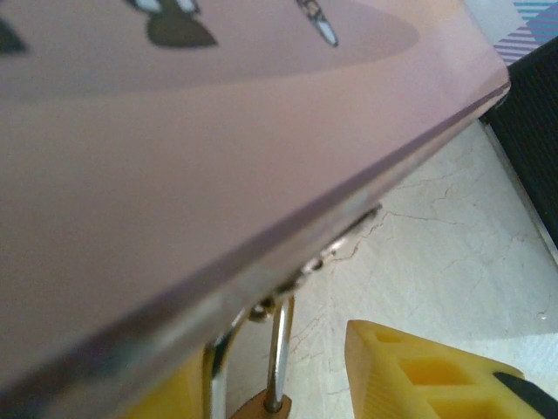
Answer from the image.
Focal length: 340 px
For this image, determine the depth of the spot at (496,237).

297 millimetres

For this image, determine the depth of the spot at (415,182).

239 millimetres

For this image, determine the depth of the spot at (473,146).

358 millimetres

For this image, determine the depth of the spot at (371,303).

161 millimetres

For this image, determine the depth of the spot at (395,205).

209 millimetres

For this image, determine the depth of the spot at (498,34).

517 millimetres

